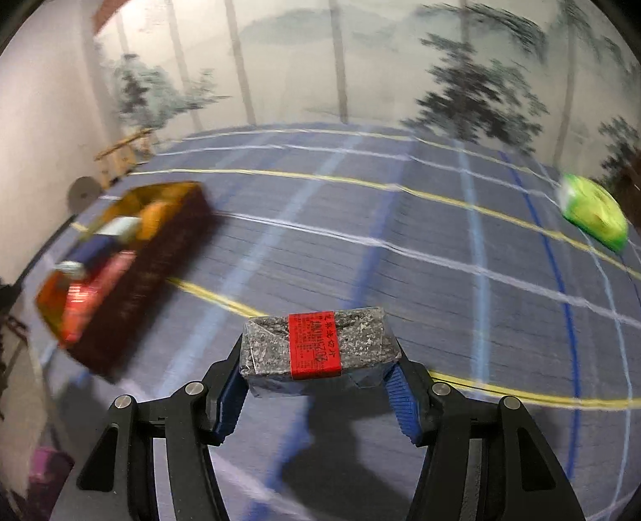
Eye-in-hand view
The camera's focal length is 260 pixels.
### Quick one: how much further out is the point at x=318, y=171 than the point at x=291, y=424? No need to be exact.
Roughly 23 centimetres

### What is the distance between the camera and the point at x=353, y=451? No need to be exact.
Roughly 11 centimetres

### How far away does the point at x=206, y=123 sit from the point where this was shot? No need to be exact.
Roughly 130 centimetres

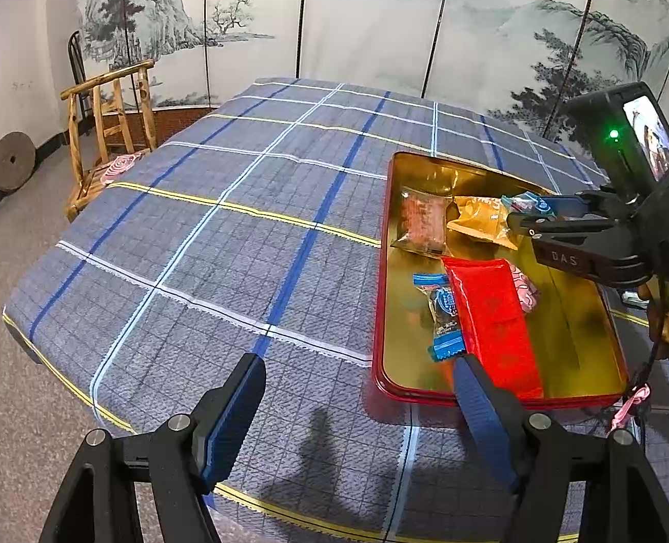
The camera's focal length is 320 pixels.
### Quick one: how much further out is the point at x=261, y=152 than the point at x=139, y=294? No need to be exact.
Roughly 15 centimetres

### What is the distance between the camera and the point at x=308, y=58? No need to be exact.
Roughly 102 centimetres

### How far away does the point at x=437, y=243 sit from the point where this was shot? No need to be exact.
Roughly 25 centimetres

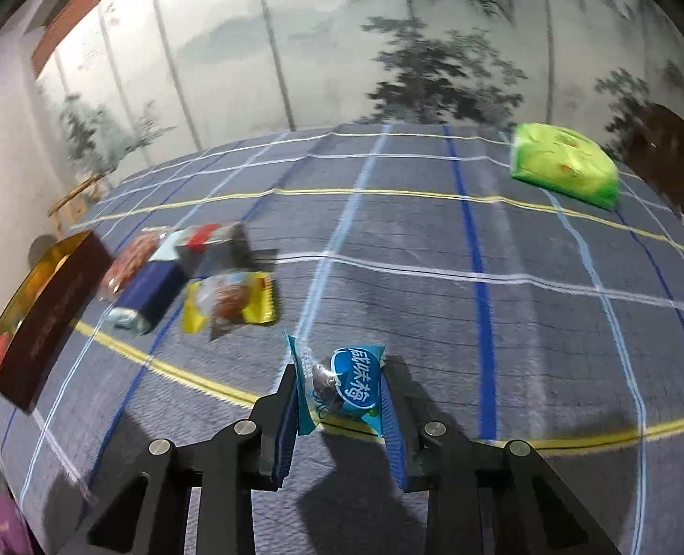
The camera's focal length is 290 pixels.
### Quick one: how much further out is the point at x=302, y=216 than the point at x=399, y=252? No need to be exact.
Roughly 6 centimetres

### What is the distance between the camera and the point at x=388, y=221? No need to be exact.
Roughly 23 centimetres

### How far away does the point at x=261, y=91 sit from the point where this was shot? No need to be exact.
Roughly 92 centimetres

